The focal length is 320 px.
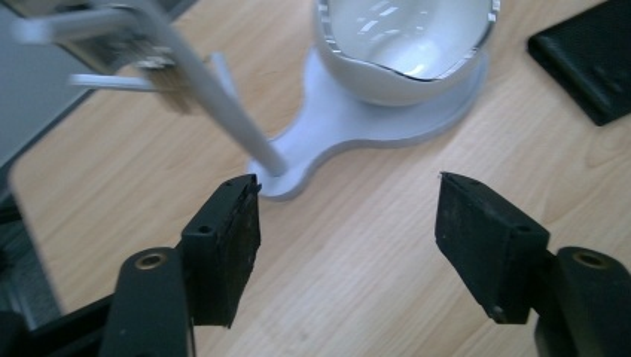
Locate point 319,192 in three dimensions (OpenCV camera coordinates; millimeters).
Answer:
(3, 12, 287)

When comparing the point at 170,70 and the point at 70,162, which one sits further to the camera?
the point at 70,162

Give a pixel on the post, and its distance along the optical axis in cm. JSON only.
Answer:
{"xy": [216, 95], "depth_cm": 19.0}

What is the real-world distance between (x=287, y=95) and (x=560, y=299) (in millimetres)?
304

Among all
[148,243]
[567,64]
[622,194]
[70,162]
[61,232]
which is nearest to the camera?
[622,194]

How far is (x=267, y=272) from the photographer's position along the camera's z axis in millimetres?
272

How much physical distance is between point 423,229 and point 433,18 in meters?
0.189

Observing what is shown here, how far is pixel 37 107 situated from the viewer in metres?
1.165

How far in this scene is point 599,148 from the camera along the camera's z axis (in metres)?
0.242

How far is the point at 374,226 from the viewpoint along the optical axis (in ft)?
0.865

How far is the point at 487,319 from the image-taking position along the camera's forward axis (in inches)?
8.69

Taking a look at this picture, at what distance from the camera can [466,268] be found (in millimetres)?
87

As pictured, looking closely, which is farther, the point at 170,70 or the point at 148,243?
the point at 148,243

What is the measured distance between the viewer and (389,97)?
236 mm

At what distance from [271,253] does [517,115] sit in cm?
23.7

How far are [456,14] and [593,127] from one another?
139 mm

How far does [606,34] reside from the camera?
255 millimetres

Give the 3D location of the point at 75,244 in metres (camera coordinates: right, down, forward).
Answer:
(-0.252, 0.069, 0.335)
